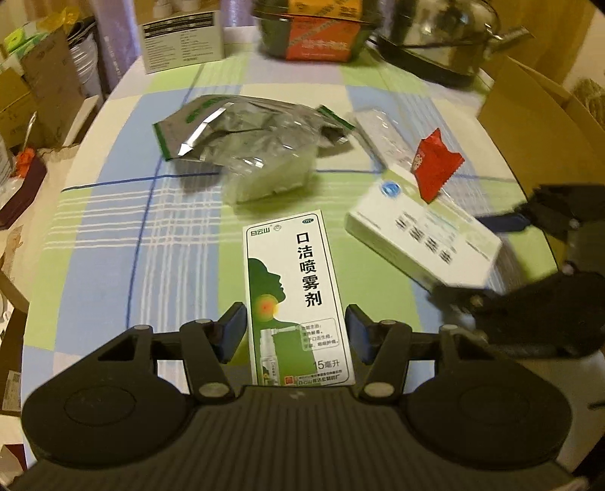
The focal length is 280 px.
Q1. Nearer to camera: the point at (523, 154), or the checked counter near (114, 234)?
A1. the checked counter near (114, 234)

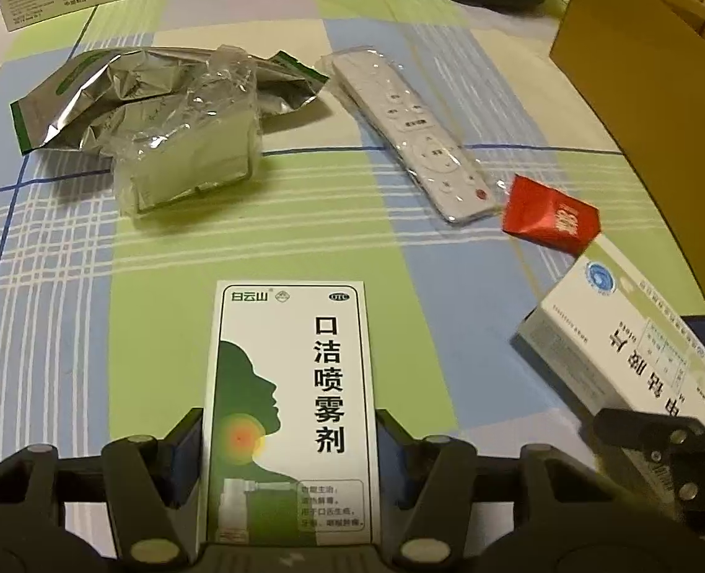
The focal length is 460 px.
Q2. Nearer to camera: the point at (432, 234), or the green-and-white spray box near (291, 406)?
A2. the green-and-white spray box near (291, 406)

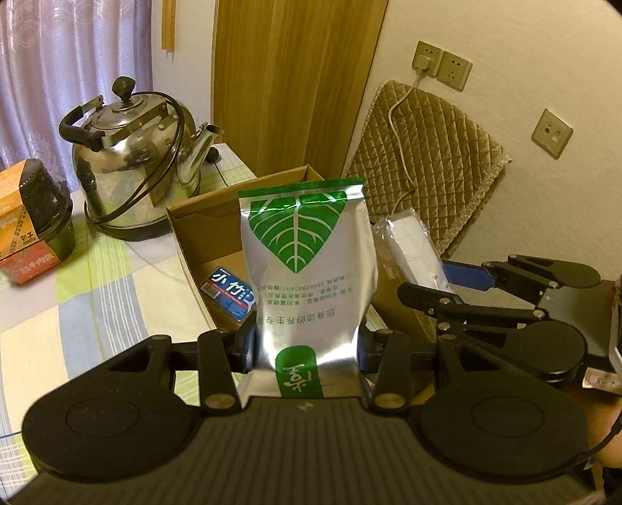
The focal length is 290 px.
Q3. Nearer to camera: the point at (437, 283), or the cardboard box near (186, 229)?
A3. the point at (437, 283)

